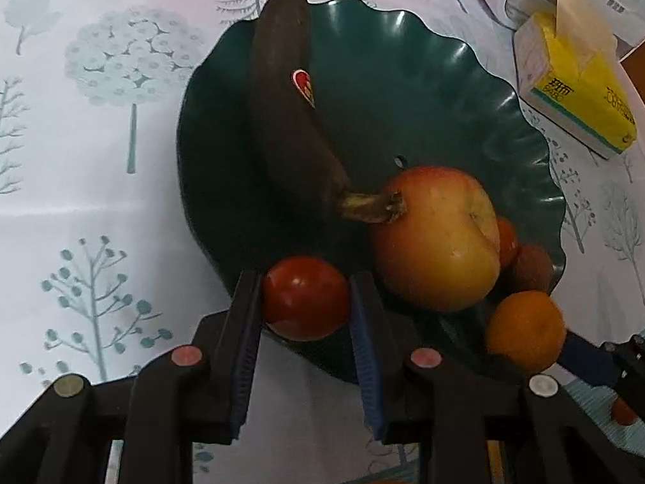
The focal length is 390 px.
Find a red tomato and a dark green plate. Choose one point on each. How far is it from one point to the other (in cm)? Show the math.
Red tomato: at (304, 298), depth ≈ 10.8 cm
Dark green plate: at (428, 84), depth ≈ 26.0 cm
Difference across the image ≈ 13.7 cm
Depth difference = 26.0 − 10.8 = 15.2 cm
Straight-line distance = √(difference across the image² + depth difference²) = √(13.7² + 15.2²) = 20.5 cm
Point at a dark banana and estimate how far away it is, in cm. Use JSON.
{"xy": [288, 110], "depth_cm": 18.0}
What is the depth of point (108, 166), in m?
0.181
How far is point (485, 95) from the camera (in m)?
0.260
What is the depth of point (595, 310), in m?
0.226
